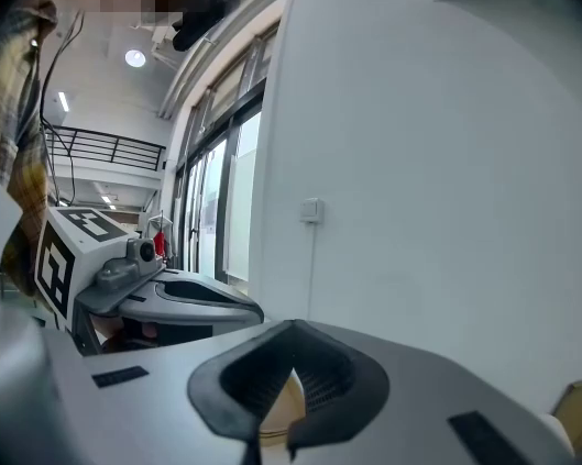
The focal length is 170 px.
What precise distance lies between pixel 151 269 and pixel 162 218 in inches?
123.35

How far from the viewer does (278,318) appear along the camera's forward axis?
28.50 inches

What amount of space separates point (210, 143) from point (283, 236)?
7.214 ft

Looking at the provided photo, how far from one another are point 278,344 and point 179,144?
4.564 metres

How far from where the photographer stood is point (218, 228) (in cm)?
169.7

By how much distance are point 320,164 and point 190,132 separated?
3.897m

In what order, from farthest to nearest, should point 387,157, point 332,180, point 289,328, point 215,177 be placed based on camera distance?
1. point 215,177
2. point 332,180
3. point 387,157
4. point 289,328

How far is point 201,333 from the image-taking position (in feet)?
0.339

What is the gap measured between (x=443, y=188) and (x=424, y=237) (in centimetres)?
15.6

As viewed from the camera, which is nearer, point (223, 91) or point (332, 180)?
point (332, 180)

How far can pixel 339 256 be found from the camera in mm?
565

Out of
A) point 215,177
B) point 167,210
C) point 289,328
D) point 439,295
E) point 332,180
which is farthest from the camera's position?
point 167,210

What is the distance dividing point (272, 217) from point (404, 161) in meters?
0.594

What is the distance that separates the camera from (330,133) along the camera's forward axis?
0.611m

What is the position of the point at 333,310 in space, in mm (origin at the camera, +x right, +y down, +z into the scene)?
(155, 284, 558)

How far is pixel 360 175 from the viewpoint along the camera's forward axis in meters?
0.530

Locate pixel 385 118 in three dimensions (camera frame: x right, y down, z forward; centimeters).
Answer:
(32.8, -40.4, 46.8)

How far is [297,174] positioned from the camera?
0.712 metres

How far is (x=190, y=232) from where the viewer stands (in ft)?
7.363

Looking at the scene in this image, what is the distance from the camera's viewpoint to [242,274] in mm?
1500

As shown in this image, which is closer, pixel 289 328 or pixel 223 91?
pixel 289 328

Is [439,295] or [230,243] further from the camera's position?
[230,243]

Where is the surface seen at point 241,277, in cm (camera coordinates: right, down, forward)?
(-47.0, 42.5, 151.0)
